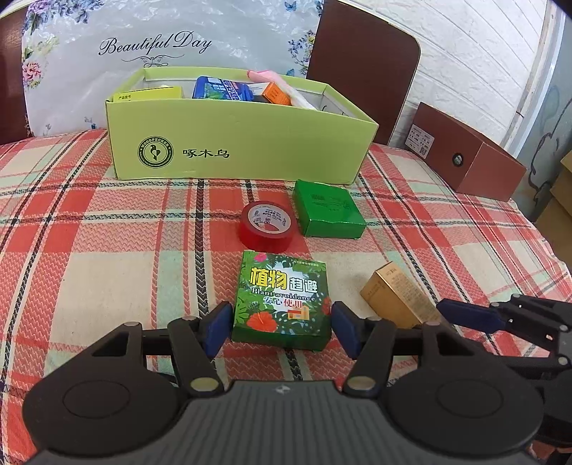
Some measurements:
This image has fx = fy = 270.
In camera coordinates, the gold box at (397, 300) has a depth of 17 cm.
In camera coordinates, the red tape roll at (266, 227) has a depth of 21 cm.
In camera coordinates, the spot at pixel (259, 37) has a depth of 30 cm.
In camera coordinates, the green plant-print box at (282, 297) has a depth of 16 cm.
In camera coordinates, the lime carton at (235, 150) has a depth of 25 cm.
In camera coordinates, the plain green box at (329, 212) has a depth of 24 cm.
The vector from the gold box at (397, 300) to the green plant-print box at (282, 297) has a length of 8 cm.
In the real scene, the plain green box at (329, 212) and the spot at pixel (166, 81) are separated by 29 cm, point to point.
